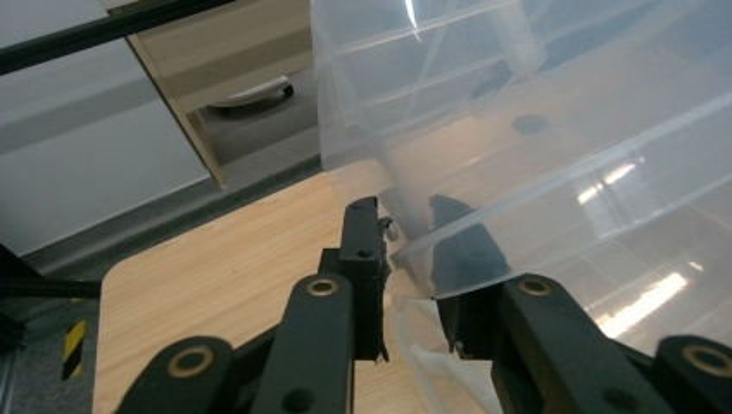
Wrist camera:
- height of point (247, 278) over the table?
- 0 mm
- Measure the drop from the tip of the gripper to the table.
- 214 mm
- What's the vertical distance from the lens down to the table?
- 300 mm
